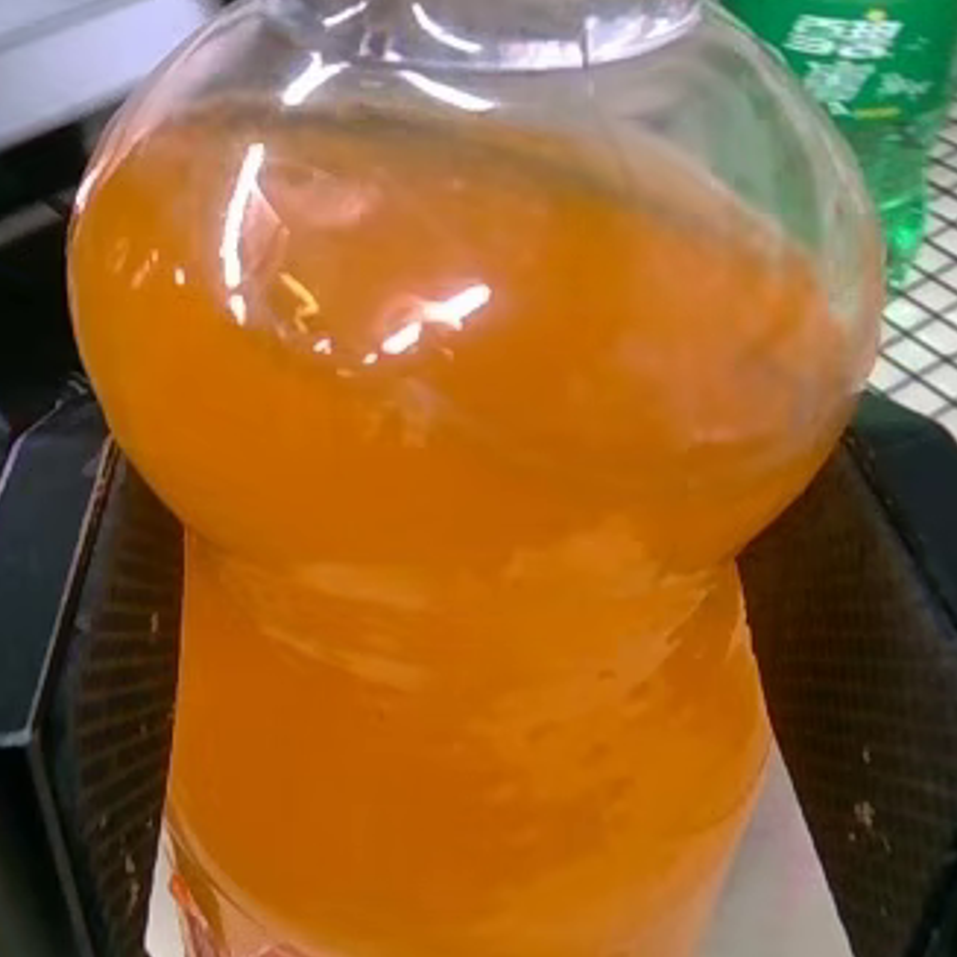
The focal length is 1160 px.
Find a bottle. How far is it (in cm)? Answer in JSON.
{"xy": [472, 259], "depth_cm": 6.4}
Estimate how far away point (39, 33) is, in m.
0.109
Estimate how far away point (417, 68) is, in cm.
6.7
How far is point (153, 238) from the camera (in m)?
0.070
